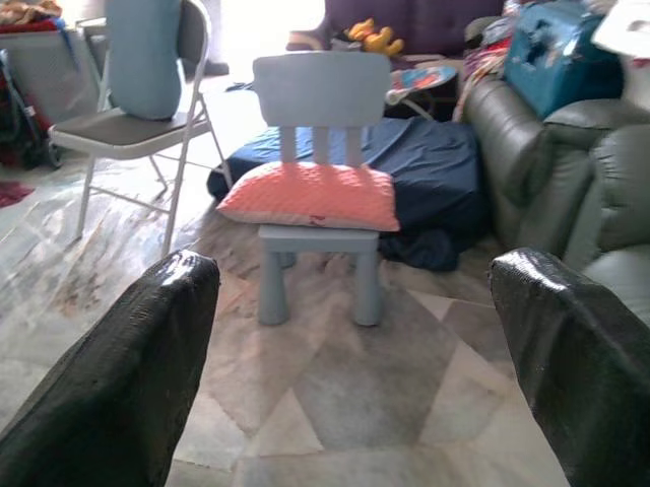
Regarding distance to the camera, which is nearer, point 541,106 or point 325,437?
point 325,437

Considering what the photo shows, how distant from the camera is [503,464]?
0.831 m

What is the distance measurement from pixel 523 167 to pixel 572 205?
0.687ft

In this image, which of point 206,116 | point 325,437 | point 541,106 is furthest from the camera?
point 206,116

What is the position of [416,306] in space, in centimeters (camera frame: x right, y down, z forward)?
(26.4, 19.5, 118.0)

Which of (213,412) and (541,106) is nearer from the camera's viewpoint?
(213,412)

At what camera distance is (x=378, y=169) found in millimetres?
1403

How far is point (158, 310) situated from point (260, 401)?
3.115 ft

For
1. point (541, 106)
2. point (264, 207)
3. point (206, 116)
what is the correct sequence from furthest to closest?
point (206, 116) → point (541, 106) → point (264, 207)

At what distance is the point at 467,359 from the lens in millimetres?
1030

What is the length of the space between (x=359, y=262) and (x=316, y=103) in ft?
1.417

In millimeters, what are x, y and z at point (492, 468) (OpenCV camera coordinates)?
(337, 462, 826)

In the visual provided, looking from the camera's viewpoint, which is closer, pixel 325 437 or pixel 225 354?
pixel 325 437

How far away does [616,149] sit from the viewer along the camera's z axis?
0.764 meters

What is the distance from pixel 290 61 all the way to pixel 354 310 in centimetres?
67.5

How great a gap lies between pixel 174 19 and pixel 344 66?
568 millimetres

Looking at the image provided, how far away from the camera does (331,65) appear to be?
105.0 centimetres

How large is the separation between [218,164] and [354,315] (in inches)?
29.89

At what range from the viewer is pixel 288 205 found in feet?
3.254

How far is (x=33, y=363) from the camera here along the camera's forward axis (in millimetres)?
1012

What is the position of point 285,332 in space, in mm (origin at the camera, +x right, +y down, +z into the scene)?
(-104, 250, 1104)

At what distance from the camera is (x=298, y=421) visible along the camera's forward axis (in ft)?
2.954

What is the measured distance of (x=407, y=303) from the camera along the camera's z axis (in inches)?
46.93
